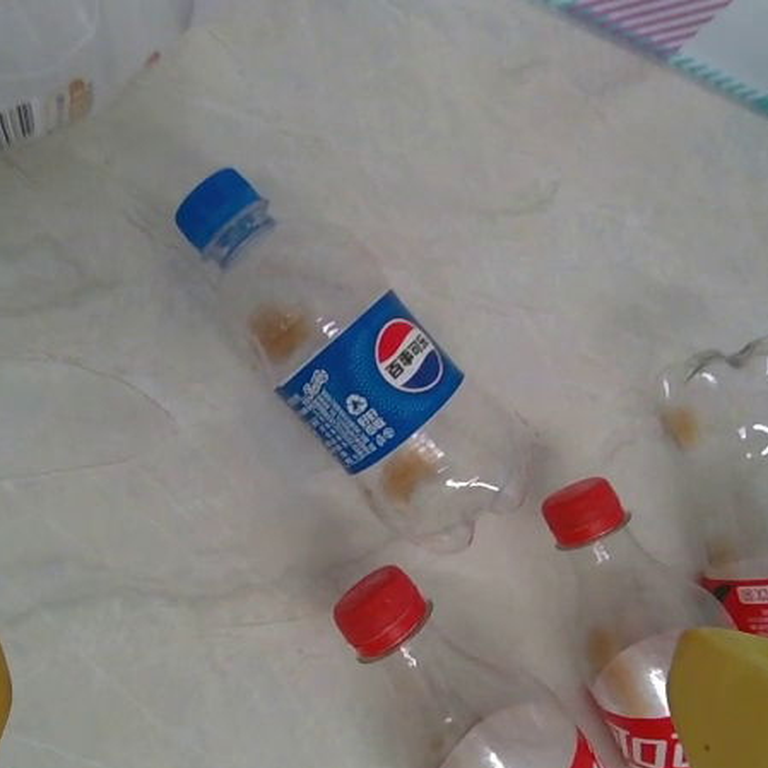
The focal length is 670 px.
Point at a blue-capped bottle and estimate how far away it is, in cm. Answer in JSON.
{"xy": [435, 452], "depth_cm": 22.8}
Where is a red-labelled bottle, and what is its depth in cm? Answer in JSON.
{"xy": [488, 748], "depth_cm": 21.8}
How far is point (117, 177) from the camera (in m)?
0.265
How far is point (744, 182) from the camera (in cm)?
42.9
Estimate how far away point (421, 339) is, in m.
0.232
